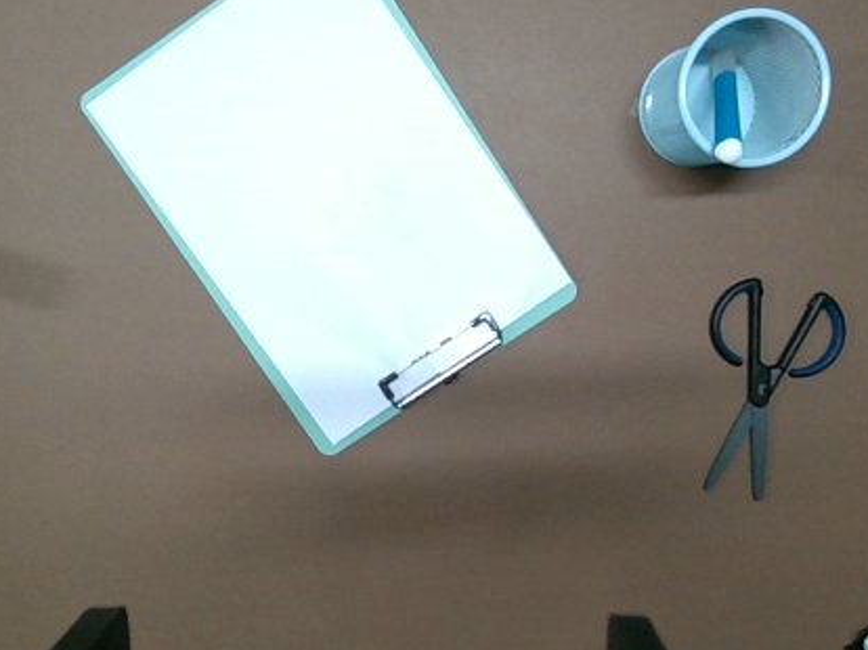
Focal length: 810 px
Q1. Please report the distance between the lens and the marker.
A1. I'd estimate 17.9 inches.

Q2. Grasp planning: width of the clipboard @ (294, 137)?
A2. Somewhere near 8.7 inches.

